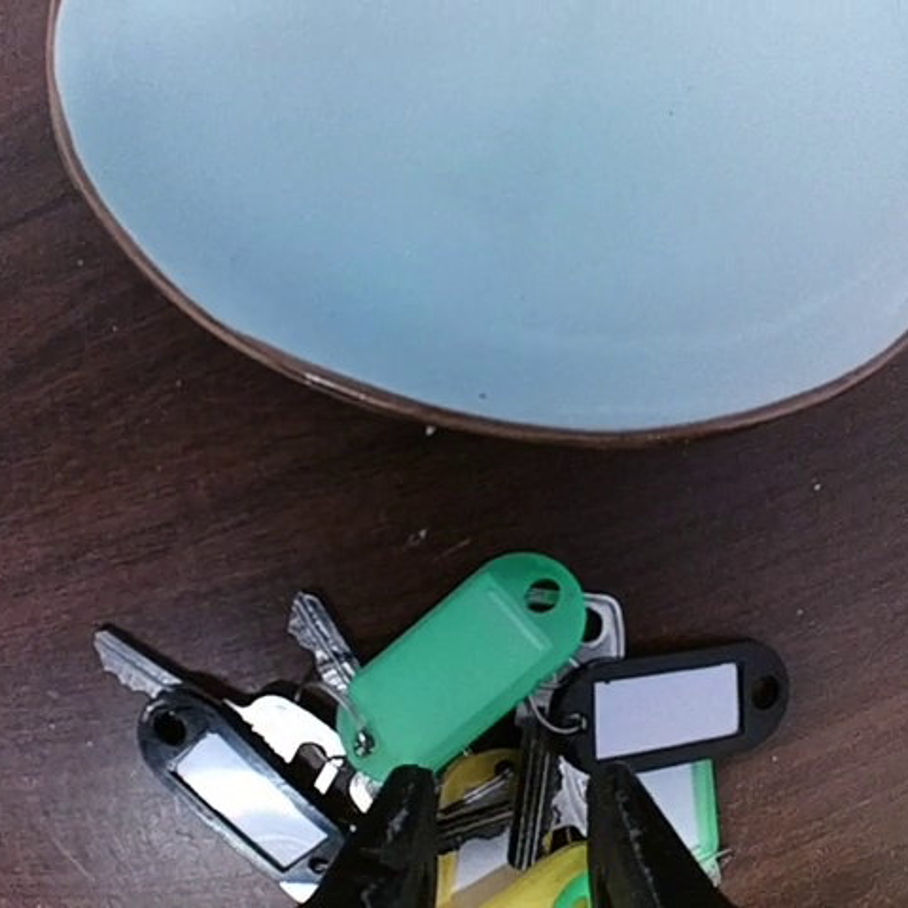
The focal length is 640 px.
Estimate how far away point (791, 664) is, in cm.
11.6
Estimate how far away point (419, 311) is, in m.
0.093
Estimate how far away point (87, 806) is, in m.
0.102
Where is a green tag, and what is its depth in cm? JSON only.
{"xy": [504, 632], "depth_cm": 10.3}
